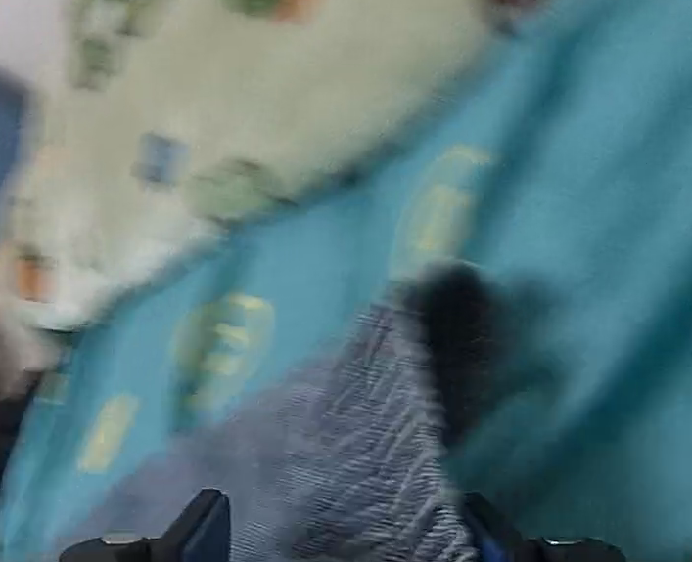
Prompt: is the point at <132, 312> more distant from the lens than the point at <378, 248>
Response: Yes.

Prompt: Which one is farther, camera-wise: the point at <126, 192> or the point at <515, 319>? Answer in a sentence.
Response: In this photo, of the point at <126, 192> and the point at <515, 319>, the more distant one is the point at <126, 192>.

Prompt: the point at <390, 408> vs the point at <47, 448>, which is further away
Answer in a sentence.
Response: Of the point at <390, 408> and the point at <47, 448>, the one sitting further away is the point at <47, 448>.

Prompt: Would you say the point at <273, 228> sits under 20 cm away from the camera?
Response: No.

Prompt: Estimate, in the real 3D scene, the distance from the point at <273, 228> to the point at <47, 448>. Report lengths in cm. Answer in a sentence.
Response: The point at <273, 228> and the point at <47, 448> sit about 38.7 cm from each other.

